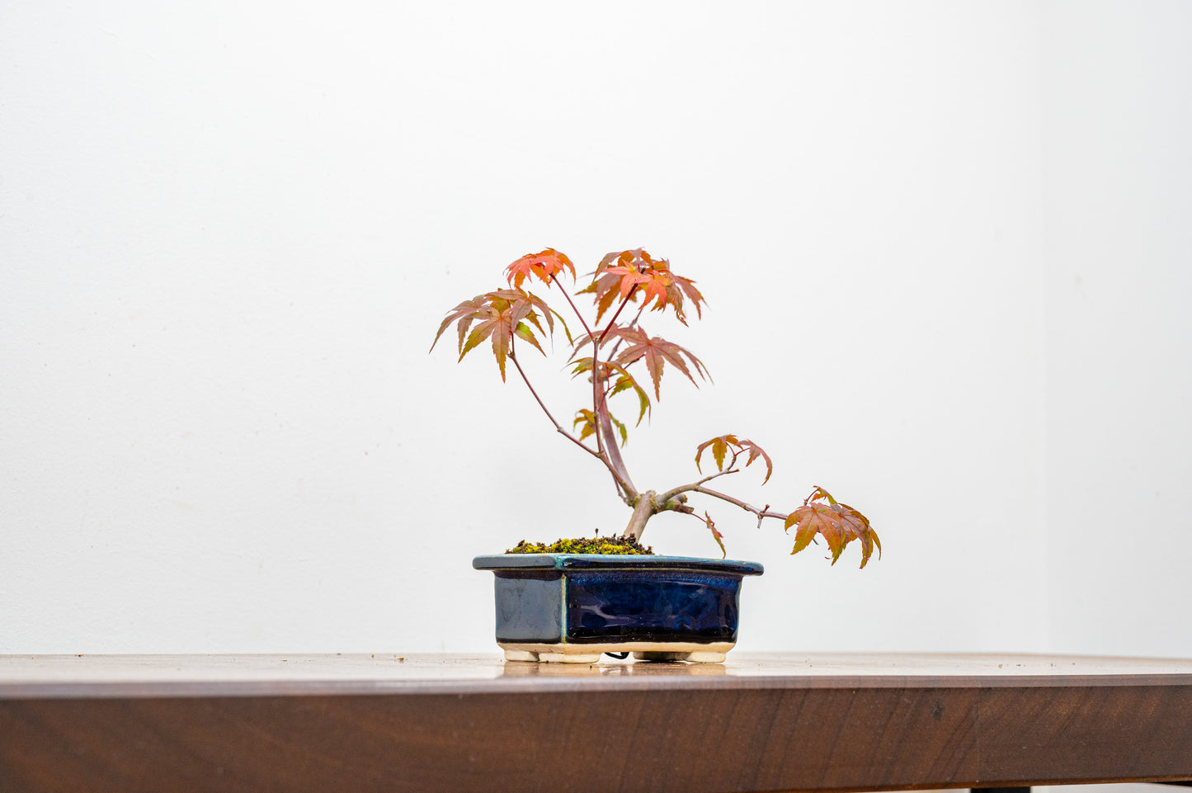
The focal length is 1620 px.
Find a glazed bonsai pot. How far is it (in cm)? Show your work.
Location: (615, 606)
Opposite edges: (496, 603), (737, 608)
Apparent size = √((737 - 496)² + (608 - 603)²) = 241 px
True size ≈ 11.6 cm
Depth = focal length · true size / apparent size = 1620 · 11.6 / 241 = 78.0 cm
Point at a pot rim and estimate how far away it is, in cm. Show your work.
Location: (613, 563)
Opposite edges: (472, 560), (763, 568)
Apparent size = √((763 - 472)² + (568 - 560)²) = 291 px
True size ≈ 13.9 cm
Depth = focal length · true size / apparent size = 1620 · 13.9 / 291 = 77.4 cm
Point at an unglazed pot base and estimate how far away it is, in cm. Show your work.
Location: (618, 646)
Opposite edges: (506, 651), (734, 644)
Apparent size = √((734 - 506)² + (651 - 644)²) = 228 px
True size ≈ 11.1 cm
Depth = focal length · true size / apparent size = 1620 · 11.1 / 228 = 78.9 cm
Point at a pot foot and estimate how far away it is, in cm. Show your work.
Location: (552, 656)
Opposite edges: (506, 655), (599, 658)
Apparent size = √((599 - 506)² + (658 - 655)²) = 93 px
True size ≈ 4.5 cm
Depth = focal length · true size / apparent size = 1620 · 4.5 / 93 = 78.4 cm
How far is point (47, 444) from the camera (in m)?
1.004
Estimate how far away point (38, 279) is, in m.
1.013
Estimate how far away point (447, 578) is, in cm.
113.0
